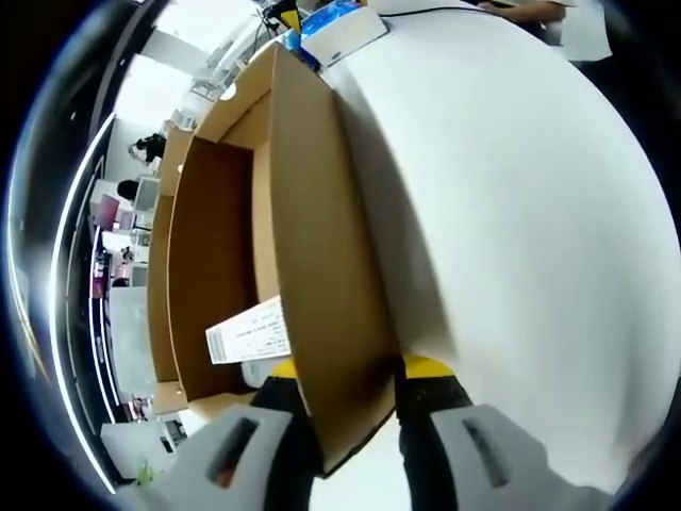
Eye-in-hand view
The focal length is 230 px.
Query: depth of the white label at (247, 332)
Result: The camera is 11 centimetres from the white label at (247, 332).
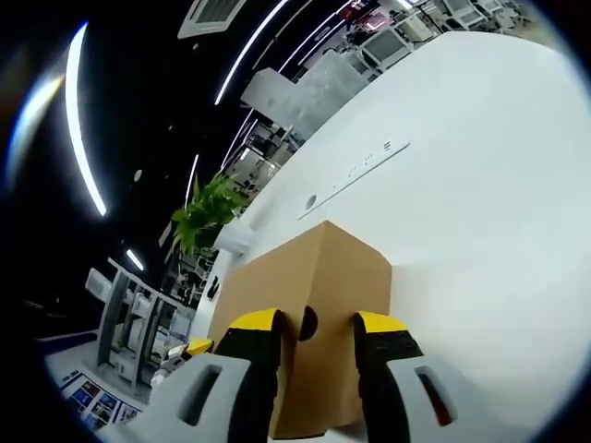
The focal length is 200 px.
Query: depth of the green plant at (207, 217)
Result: The camera is 65 centimetres from the green plant at (207, 217).
